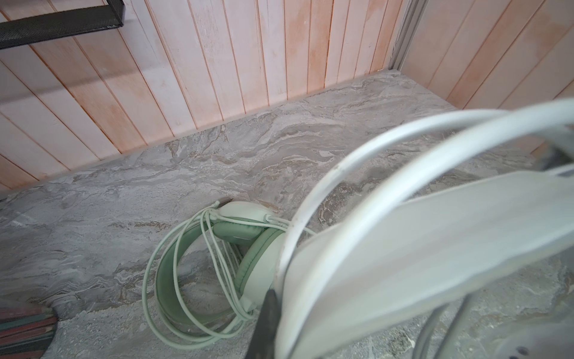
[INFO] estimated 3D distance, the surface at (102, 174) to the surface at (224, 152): 28.3 cm
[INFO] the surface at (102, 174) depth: 47.0 cm
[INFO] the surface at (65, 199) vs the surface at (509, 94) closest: The surface at (65, 199)
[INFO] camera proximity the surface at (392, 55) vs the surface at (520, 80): The surface at (520, 80)
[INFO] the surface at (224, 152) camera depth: 49.5 cm
